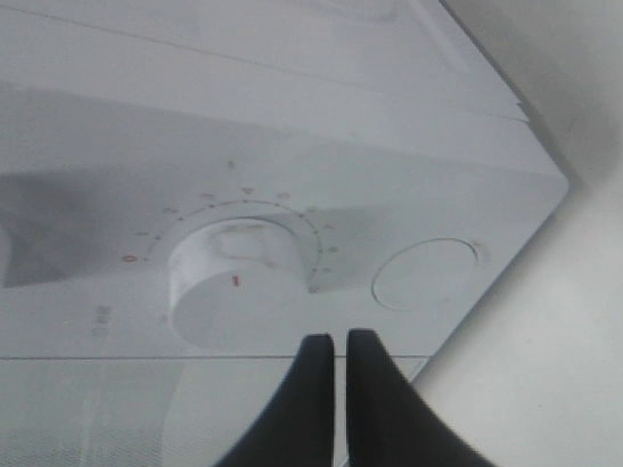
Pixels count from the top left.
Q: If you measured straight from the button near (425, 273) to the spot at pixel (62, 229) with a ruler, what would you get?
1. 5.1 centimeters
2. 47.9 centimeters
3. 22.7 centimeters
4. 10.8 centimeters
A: 4
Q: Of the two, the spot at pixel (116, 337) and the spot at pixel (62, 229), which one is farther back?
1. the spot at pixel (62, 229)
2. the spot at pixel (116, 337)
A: 2
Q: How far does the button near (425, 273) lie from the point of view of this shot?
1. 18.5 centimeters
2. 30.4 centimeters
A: 1
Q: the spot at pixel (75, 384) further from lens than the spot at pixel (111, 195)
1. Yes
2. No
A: 1
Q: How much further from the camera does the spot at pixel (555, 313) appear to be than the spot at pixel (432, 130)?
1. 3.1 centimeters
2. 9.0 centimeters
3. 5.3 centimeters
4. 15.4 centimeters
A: 1
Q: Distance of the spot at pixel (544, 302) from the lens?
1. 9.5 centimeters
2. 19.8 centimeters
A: 2
